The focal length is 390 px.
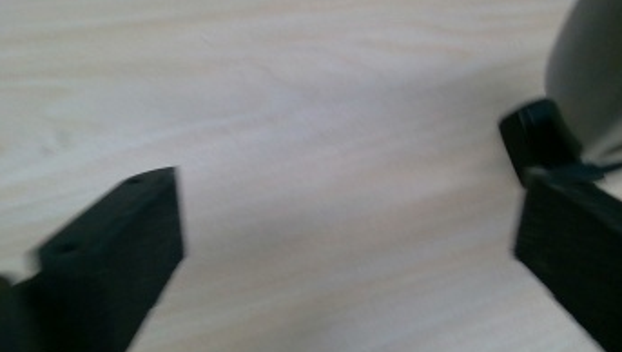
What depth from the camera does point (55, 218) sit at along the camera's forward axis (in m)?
0.17

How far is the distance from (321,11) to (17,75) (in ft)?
0.49

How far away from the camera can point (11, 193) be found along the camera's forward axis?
0.543ft

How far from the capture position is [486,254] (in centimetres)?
19.1

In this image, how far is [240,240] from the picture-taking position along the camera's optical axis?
174 millimetres

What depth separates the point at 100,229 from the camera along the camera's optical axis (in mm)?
70

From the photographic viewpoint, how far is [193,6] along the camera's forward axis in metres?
0.21

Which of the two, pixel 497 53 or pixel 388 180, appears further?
pixel 497 53

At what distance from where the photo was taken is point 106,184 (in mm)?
173

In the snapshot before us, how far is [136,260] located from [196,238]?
97 millimetres

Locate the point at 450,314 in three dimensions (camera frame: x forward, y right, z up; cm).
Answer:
(17.9, 6.5, -6.5)

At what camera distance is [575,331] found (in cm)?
18.6

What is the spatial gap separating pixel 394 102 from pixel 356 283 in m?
0.10

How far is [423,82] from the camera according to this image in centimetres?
21.5

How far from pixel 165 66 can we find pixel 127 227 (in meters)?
0.14

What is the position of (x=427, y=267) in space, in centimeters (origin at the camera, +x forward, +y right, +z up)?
(18.4, 5.5, -4.4)

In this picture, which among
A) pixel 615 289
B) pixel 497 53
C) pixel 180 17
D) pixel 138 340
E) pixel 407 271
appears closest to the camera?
pixel 615 289

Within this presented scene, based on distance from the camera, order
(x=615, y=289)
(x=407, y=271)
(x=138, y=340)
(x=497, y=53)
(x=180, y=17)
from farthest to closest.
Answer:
(x=497, y=53)
(x=180, y=17)
(x=407, y=271)
(x=138, y=340)
(x=615, y=289)

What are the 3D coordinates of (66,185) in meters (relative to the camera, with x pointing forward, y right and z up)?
(0.170, -0.105, -0.004)

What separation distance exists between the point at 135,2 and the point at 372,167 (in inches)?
5.72

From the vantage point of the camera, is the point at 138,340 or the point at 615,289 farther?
the point at 138,340

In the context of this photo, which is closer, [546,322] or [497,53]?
[546,322]

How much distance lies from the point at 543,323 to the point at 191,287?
0.17m
